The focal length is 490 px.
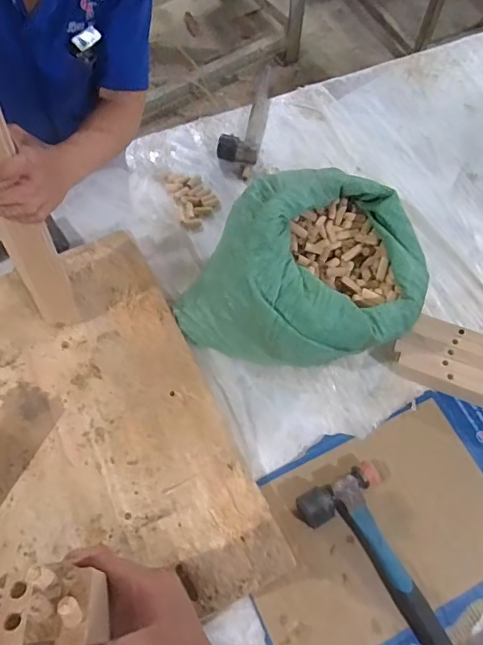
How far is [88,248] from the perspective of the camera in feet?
2.770

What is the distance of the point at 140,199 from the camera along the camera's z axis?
0.934m

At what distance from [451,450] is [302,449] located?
229mm

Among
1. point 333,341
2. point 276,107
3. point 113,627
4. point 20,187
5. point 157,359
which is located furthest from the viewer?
point 276,107

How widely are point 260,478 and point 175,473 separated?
128 mm

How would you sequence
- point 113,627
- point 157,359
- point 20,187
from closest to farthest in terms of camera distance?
point 113,627
point 20,187
point 157,359

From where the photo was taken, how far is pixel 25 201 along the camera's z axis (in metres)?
0.551

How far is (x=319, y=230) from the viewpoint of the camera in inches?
28.91

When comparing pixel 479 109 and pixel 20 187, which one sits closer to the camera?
pixel 20 187

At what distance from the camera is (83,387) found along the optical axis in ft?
2.441

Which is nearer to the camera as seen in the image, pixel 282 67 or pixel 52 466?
pixel 52 466

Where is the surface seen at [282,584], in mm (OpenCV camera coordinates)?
(56, 359, 666)

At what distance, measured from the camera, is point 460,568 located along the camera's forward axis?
687 mm

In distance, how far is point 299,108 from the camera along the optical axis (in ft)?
3.503

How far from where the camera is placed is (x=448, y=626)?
2.127 ft

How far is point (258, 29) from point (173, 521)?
8.427 feet

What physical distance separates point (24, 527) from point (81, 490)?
0.277 feet

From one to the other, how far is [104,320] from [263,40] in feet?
6.020

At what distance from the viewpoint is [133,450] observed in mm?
710

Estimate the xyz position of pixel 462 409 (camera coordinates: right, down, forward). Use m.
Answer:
(0.354, 0.139, 0.780)

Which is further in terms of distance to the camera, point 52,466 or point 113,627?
point 52,466

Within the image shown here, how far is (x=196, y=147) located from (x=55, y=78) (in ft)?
1.081

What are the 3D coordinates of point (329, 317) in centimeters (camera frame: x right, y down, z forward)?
(11.2, -0.7, 61.7)
